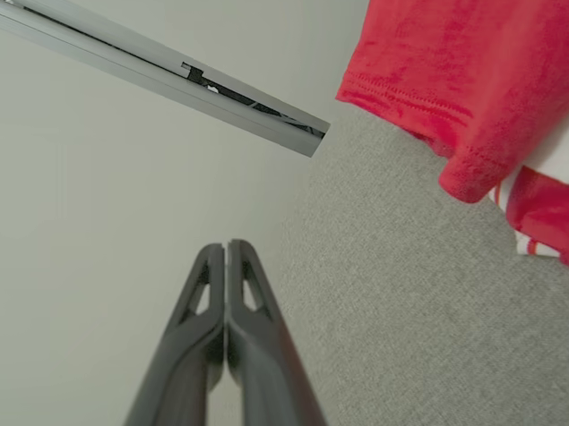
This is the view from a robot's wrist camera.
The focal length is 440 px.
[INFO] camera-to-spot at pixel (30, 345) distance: 865 millimetres
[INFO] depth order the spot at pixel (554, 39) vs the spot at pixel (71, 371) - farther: The spot at pixel (71, 371)
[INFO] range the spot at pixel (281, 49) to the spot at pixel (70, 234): 486 millimetres
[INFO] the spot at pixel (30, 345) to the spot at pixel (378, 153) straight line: 876 millimetres
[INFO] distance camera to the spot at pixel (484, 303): 196 millimetres
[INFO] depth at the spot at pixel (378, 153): 316 millimetres
